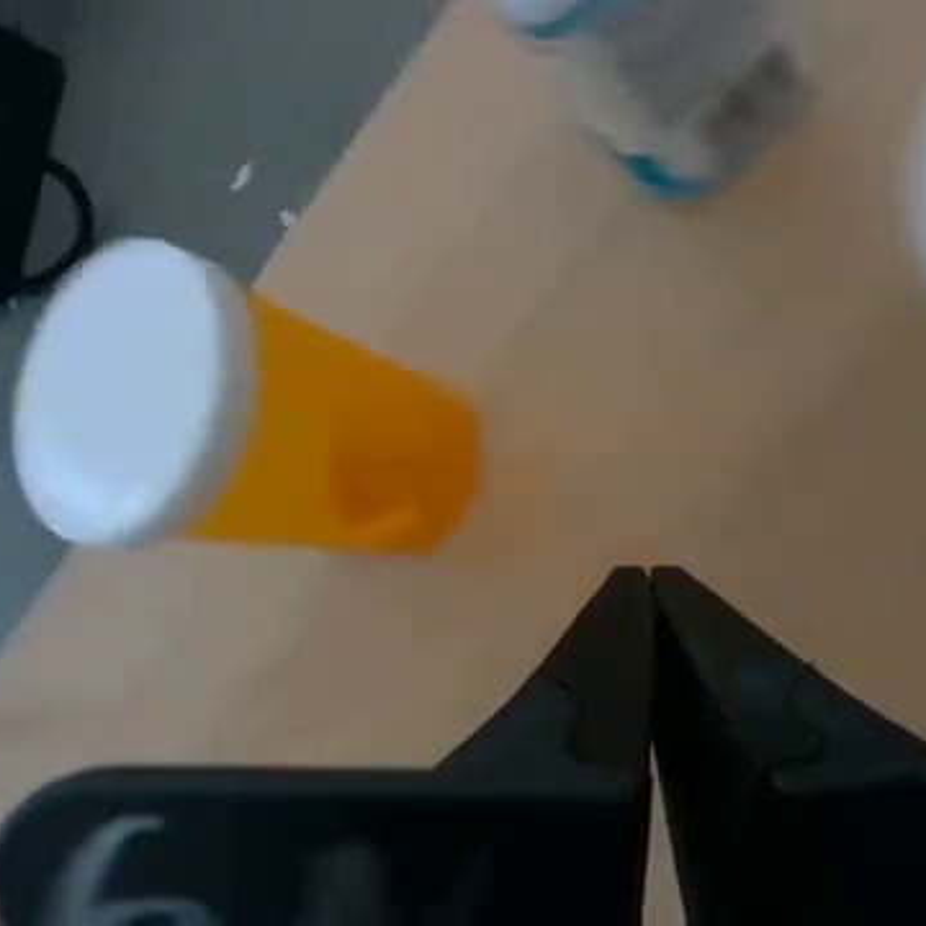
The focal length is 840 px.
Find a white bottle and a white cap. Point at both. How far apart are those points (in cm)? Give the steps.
White bottle: pixel (670, 68), depth: about 11.2 cm
White cap: pixel (132, 389), depth: about 10.9 cm
Offset in the image plane: about 8.3 cm
Depth offset = 11.2 - 10.9 = 0.3 cm
Straight-line distance = sqrt(offset in the image plane^2 + depth offset^2) = sqrt(8.3^2 + 0.3^2) = 8.3 cm
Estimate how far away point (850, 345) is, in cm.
13.3
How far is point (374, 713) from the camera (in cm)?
16.3
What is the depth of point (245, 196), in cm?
150.9
